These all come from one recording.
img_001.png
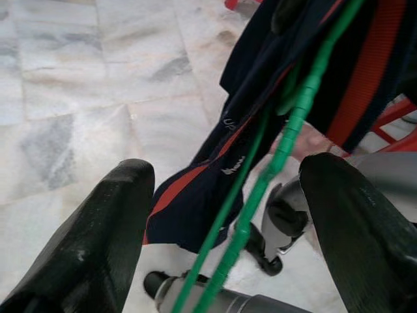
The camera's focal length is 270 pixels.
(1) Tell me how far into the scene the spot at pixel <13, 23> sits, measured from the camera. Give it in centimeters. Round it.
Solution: 92 centimeters, roughly.
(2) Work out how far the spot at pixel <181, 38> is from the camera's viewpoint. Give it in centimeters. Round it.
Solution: About 106 centimeters.
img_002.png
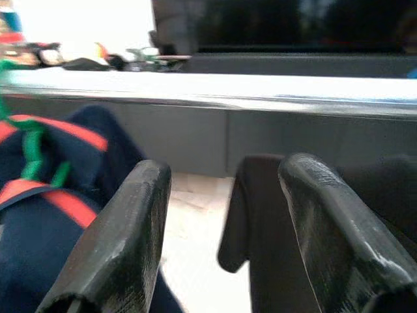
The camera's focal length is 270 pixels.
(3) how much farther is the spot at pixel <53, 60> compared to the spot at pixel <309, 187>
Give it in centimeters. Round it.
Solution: That's about 107 centimeters.
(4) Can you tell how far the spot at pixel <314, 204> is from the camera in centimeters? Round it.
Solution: Looks like 7 centimeters.
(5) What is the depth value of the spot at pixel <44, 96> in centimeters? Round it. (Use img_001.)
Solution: 84 centimeters.
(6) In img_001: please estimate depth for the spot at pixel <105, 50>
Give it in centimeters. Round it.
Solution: Estimated at 96 centimeters.
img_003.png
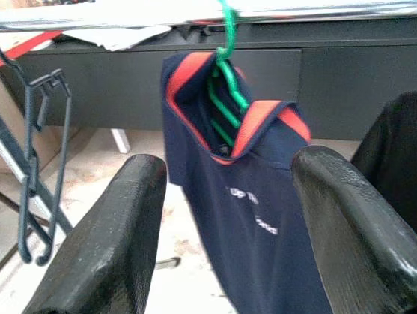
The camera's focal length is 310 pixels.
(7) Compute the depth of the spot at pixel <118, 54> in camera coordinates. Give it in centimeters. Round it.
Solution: 92 centimeters from the camera.
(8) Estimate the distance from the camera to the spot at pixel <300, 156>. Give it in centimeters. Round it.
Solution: Maybe 10 centimeters.
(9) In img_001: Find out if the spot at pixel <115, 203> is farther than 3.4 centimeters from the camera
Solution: yes
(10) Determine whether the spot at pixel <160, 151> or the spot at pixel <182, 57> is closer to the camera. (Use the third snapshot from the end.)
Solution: I'd say the spot at pixel <160, 151>.
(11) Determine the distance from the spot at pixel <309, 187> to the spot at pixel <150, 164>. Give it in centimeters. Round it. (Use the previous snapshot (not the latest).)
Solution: Looks like 5 centimeters.
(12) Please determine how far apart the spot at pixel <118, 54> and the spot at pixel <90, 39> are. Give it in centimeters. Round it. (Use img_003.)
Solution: Straight line: 12 centimeters.
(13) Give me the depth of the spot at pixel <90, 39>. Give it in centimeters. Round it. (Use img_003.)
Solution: The spot at pixel <90, 39> sits about 96 centimeters away.
